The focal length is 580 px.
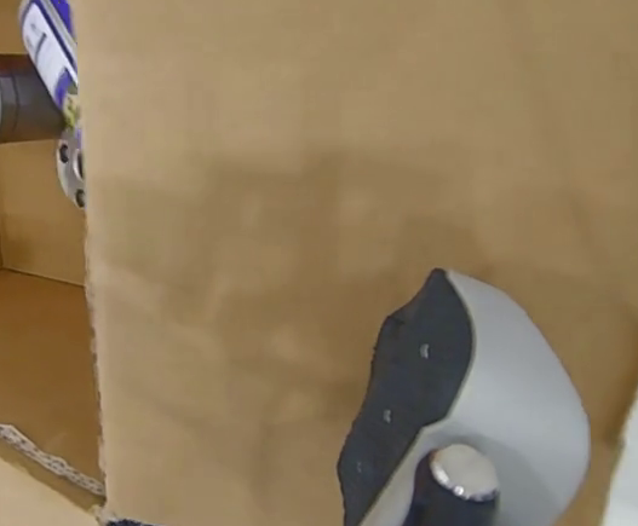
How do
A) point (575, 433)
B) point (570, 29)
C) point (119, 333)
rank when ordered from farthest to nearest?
point (119, 333)
point (570, 29)
point (575, 433)

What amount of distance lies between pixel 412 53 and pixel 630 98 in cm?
4.1

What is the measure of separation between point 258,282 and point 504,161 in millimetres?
58

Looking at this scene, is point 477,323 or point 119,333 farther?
point 119,333

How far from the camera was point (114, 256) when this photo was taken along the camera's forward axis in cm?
14.6

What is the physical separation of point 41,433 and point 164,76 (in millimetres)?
144

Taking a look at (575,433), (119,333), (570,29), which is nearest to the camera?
(575,433)

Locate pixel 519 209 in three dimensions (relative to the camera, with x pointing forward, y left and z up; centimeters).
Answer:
(13.5, -3.9, 1.0)

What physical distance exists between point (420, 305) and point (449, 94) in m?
0.049

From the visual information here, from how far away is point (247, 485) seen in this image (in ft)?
0.516

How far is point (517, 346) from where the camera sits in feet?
0.312

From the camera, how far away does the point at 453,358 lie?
0.094 metres

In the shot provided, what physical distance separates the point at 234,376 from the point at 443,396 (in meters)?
0.072

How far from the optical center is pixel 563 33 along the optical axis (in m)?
0.128

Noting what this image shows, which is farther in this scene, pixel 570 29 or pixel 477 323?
pixel 570 29

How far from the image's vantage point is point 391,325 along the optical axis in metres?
0.114

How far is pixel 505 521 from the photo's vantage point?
0.285 feet

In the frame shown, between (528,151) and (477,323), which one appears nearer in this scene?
(477,323)

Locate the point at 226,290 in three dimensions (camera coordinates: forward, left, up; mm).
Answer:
(145, 23, -7)

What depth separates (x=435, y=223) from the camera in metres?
0.137

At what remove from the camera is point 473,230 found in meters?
0.137

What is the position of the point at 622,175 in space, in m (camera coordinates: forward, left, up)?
(0.133, -0.057, 0.017)

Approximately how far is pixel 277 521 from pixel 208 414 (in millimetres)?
35
